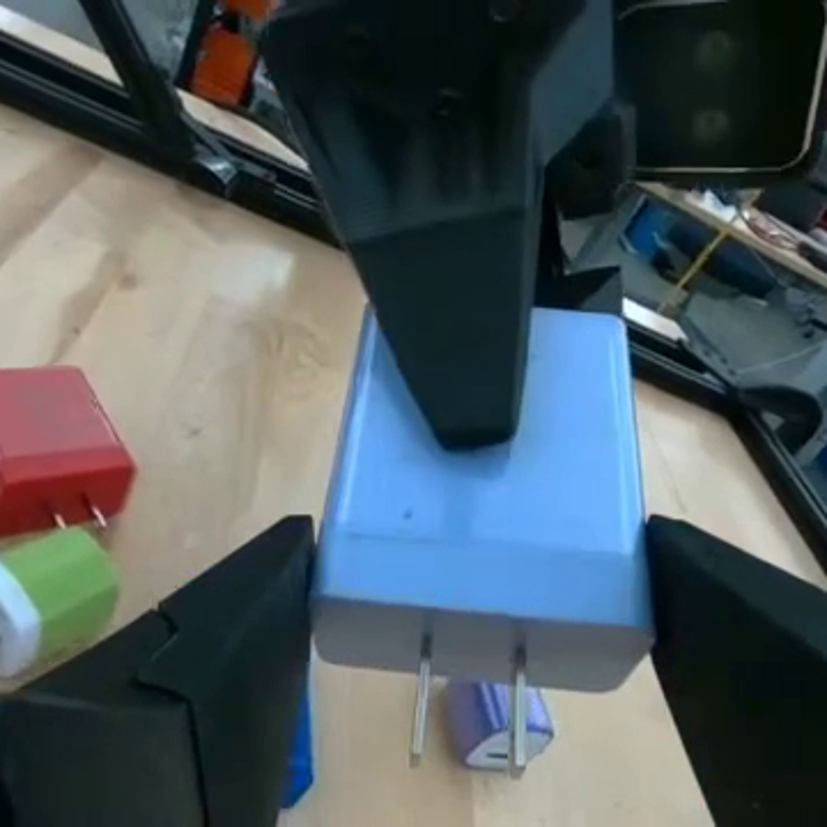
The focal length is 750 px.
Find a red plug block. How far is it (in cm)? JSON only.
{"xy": [35, 449], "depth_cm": 24.7}
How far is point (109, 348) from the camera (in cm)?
34.7
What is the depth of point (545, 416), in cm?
11.1
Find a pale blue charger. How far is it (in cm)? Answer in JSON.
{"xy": [490, 492], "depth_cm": 10.3}
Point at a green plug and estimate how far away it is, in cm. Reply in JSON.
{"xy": [42, 593], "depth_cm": 20.8}
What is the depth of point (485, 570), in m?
0.096
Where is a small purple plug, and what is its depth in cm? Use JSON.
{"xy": [485, 722], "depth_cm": 25.2}
